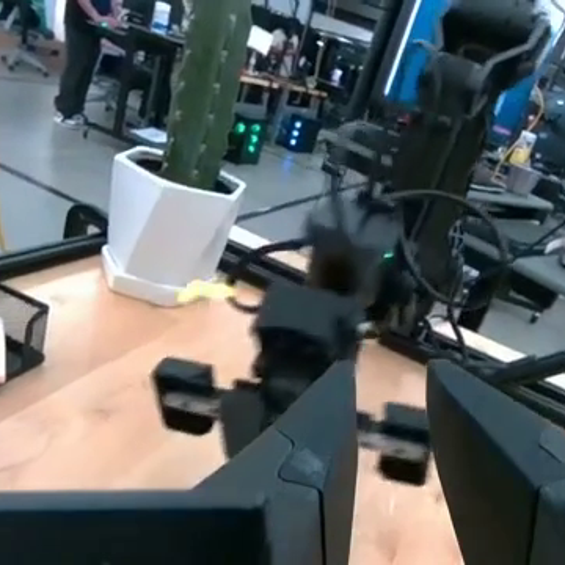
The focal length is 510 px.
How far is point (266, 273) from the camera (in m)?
0.682
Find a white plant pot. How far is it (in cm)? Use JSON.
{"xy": [171, 218], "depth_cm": 51.3}
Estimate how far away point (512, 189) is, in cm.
141.2
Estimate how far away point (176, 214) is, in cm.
51.1
